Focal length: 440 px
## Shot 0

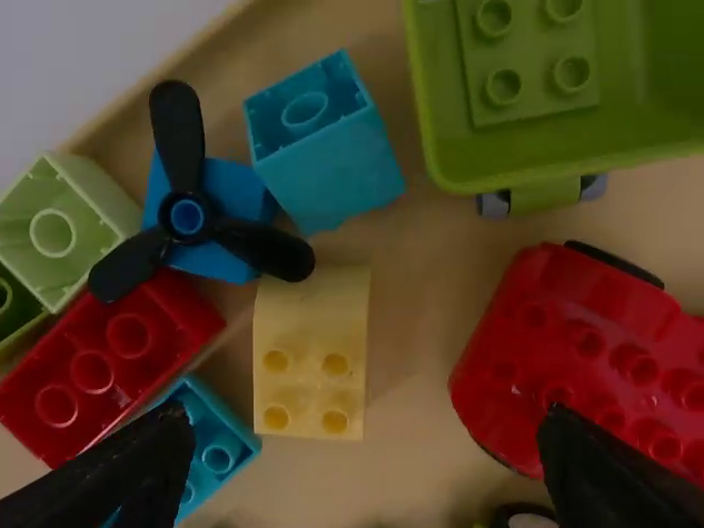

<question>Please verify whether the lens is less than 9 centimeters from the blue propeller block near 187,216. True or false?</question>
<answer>False</answer>
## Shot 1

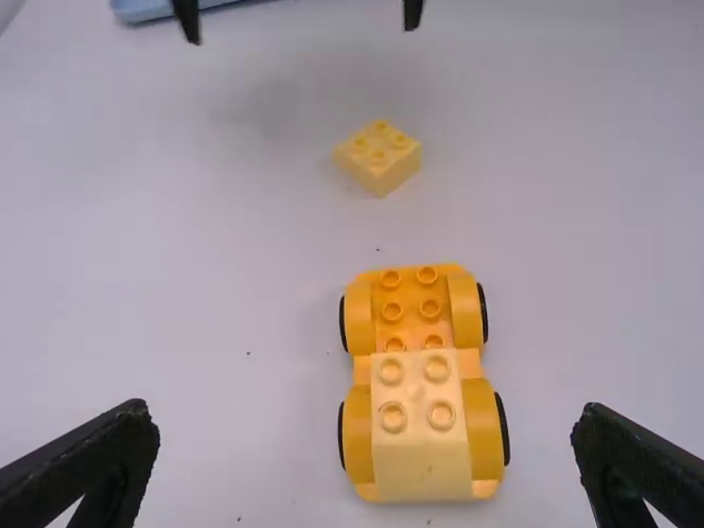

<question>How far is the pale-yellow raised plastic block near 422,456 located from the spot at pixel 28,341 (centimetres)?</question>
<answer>Roughly 22.9 centimeters</answer>
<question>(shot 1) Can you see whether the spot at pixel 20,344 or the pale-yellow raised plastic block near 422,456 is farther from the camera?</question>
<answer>The spot at pixel 20,344</answer>
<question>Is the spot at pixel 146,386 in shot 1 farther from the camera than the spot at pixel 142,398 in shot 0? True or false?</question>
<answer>True</answer>
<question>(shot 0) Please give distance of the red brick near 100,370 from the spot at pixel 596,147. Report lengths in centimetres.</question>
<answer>Roughly 14.4 centimeters</answer>
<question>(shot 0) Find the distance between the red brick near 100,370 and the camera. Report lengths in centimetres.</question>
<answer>Roughly 12.7 centimeters</answer>
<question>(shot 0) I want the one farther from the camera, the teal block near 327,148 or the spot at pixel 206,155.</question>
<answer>The spot at pixel 206,155</answer>
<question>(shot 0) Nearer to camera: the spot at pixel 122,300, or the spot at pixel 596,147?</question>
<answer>The spot at pixel 596,147</answer>
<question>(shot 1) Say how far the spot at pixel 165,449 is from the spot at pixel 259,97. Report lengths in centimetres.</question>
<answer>Roughly 24.8 centimeters</answer>
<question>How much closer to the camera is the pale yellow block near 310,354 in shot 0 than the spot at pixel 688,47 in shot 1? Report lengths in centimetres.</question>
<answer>15.5 centimeters</answer>
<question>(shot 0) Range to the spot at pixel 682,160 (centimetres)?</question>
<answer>Roughly 12.4 centimeters</answer>
